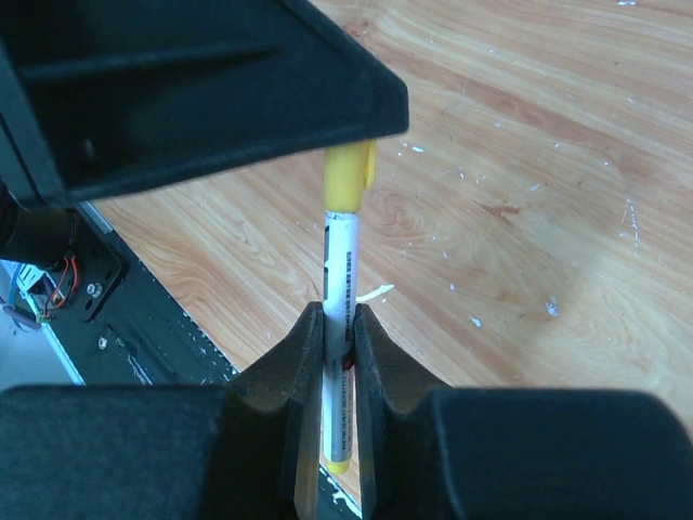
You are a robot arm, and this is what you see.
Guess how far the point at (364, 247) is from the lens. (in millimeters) 297
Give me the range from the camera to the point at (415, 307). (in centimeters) 27.3
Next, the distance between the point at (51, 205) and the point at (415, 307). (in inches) 8.7
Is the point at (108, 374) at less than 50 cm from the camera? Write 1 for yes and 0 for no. 1
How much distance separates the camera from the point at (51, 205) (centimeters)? 8.3
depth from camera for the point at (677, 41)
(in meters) 0.242
